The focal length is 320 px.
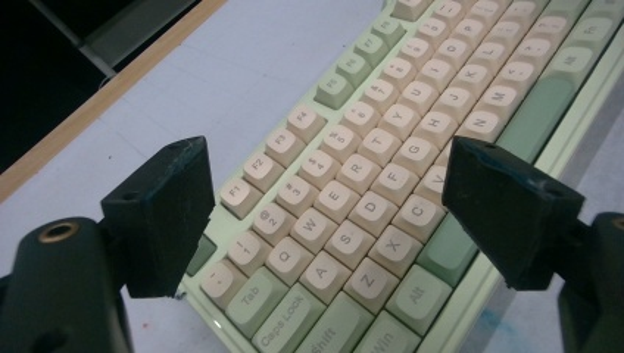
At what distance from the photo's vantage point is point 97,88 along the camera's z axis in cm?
142.2

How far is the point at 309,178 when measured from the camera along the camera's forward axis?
167 mm

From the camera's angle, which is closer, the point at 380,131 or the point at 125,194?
the point at 125,194

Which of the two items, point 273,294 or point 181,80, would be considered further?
point 181,80

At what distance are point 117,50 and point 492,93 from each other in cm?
164.5

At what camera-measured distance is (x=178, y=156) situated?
8.8cm

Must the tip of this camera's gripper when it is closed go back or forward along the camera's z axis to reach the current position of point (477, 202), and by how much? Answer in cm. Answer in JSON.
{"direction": "back", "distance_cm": 2.0}

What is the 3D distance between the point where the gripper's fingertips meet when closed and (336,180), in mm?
60

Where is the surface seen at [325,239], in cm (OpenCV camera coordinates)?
(0.6, 3.0, 15.2)

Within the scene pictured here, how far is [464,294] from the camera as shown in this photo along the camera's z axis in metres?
0.128

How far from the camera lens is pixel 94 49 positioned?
4.401 feet

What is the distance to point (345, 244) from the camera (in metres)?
0.144

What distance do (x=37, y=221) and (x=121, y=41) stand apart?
1427mm

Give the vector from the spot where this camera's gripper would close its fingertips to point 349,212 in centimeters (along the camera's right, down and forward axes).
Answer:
(1.4, 2.2, 5.0)

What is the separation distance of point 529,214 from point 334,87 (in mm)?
138

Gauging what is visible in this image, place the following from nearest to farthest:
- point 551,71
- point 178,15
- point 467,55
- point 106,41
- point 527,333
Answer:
point 527,333 < point 551,71 < point 467,55 < point 106,41 < point 178,15

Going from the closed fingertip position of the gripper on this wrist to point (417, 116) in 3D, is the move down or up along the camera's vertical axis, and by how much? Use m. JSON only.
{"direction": "up", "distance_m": 0.028}

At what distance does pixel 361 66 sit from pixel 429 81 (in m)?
0.041

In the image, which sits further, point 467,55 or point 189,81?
point 189,81

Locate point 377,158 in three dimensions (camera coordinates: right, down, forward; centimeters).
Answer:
(3.3, -1.0, 16.5)

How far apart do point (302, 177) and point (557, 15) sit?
16.8 cm

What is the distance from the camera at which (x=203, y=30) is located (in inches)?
14.34

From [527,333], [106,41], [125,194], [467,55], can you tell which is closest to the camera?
[125,194]

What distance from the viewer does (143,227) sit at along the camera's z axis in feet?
0.228

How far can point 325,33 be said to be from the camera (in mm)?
288

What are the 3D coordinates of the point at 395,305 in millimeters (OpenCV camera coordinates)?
(33, 51, 127)
